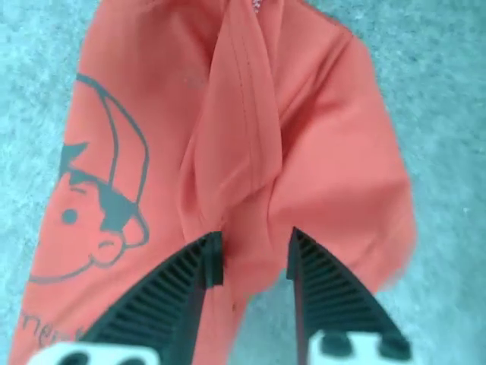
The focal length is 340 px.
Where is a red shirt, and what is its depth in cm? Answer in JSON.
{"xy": [326, 153], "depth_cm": 17.3}
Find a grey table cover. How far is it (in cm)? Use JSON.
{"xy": [440, 91], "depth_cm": 18.9}
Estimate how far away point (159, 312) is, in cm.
9.0
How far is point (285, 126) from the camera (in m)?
0.176
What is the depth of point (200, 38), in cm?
19.2
